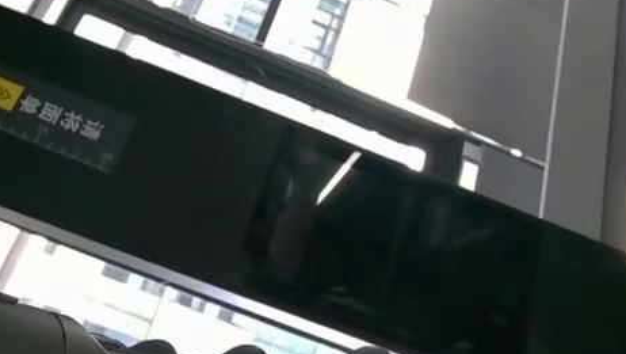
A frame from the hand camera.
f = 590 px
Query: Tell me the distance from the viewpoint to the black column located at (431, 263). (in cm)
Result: The depth is 44.7 cm.
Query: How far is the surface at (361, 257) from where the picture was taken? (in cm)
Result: 43.0 cm or so.
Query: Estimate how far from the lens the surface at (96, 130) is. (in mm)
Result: 392 mm from the camera.
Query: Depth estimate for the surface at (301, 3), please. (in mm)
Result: Somewhere near 3284 mm.
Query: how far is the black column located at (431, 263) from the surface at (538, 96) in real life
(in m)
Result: It's about 3.357 m.
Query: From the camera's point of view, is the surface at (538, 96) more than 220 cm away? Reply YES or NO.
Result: YES
